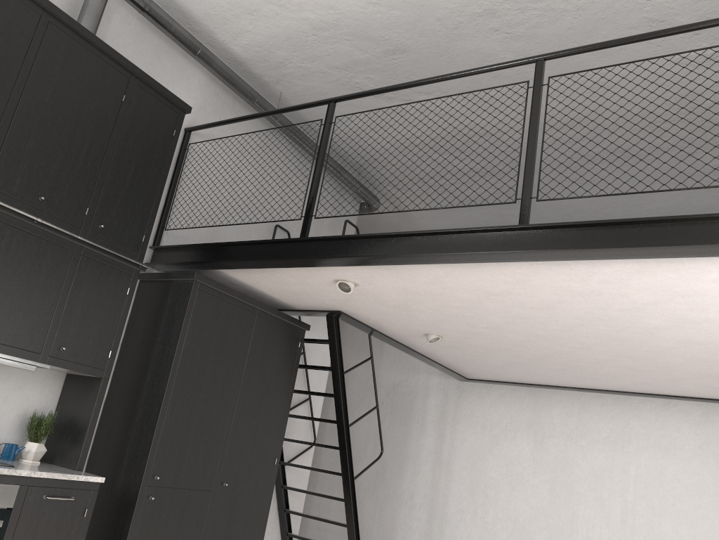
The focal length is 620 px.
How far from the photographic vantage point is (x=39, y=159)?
3.68 meters

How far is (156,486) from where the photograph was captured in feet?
13.5

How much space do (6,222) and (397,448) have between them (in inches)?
215

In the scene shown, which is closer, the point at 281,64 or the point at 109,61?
the point at 109,61

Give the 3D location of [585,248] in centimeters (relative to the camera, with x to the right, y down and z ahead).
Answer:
(109, -13, 300)

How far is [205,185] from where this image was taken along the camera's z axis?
5.32 metres

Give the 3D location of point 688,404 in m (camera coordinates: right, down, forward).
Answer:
(3.29, 1.29, 6.23)

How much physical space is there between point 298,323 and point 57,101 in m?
2.51

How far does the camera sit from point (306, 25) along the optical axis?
191 inches

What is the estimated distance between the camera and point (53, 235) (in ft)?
12.3

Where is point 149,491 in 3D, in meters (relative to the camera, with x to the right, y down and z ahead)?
(-1.37, 1.41, 4.07)

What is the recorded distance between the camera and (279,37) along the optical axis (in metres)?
5.06

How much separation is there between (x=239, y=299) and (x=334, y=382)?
1.22 meters

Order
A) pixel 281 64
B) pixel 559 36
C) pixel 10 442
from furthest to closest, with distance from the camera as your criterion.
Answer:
1. pixel 281 64
2. pixel 559 36
3. pixel 10 442

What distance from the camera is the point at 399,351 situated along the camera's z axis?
26.8ft

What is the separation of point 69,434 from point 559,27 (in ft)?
14.2

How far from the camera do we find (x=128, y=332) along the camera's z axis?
4597 mm

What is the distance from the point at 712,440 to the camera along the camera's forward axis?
6024mm

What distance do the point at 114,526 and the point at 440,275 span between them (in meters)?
2.64

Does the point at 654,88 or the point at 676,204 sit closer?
the point at 654,88

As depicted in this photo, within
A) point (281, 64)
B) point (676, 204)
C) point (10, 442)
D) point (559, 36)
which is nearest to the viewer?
point (10, 442)

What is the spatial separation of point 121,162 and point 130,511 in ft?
7.45

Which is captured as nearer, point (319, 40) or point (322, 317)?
point (319, 40)
